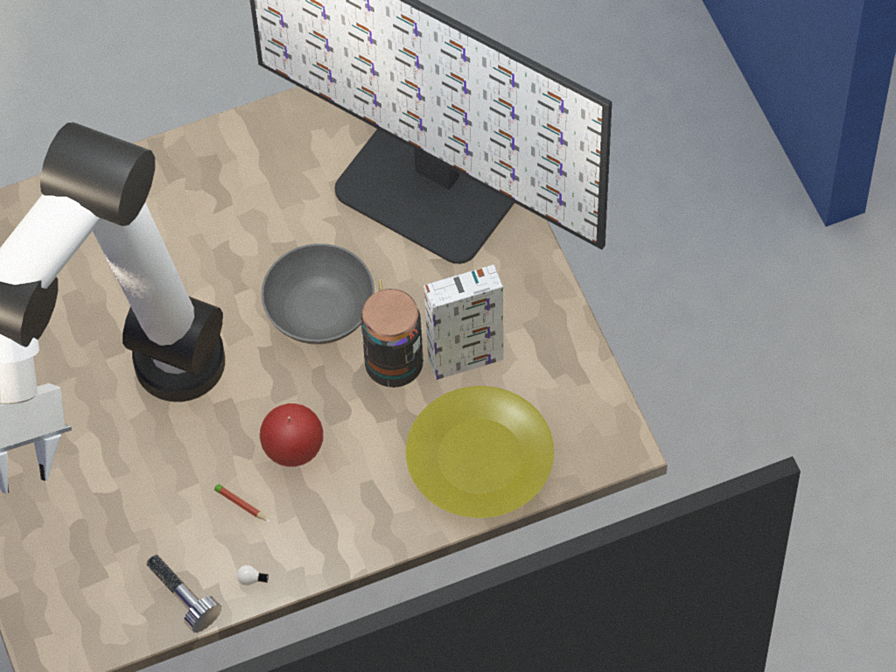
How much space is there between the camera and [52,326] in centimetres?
393.1

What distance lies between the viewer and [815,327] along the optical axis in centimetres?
490.9

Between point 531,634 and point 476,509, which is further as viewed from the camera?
point 476,509

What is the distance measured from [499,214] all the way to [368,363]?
298 mm

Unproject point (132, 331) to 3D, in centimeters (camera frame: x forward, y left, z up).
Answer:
(378.8, 40.0, 0.6)

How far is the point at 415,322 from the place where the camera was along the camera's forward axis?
3.77 m

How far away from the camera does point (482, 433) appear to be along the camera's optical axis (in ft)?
12.58

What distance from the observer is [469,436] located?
3.83 metres

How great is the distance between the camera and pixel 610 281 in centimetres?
496.1

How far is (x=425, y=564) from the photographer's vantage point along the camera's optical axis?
15.467 ft

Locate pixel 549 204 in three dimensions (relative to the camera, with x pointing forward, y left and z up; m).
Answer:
(3.857, -0.131, 0.170)

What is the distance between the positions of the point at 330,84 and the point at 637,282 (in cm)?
114.0

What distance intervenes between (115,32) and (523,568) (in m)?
2.27

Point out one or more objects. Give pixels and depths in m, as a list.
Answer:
- bolt [194, 605]: 3.678 m
- pencil [240, 502]: 3.788 m

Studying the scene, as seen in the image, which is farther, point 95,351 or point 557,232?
point 557,232

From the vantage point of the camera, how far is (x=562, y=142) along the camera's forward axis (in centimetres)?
371.2

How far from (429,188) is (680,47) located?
1288 mm

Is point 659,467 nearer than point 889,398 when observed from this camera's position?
Yes
